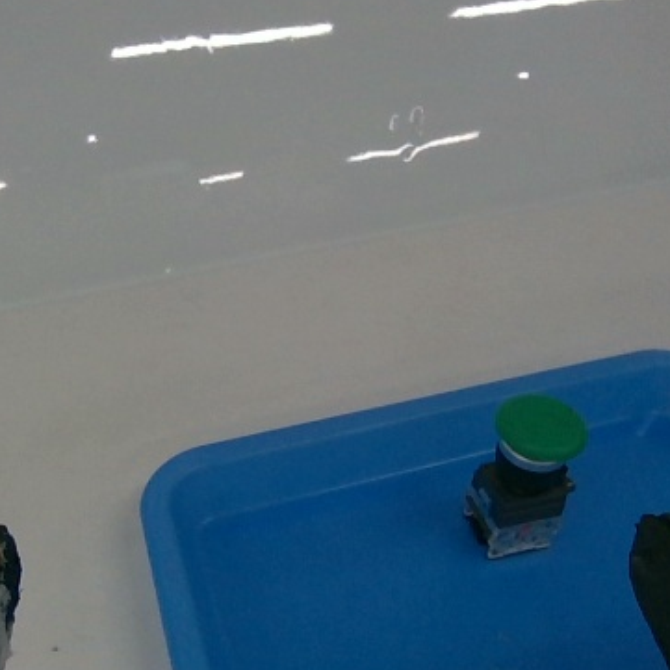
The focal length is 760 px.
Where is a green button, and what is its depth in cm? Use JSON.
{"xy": [541, 427], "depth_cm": 31.1}
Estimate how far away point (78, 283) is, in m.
0.54
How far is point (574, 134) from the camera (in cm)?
62.9
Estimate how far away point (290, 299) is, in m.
0.53
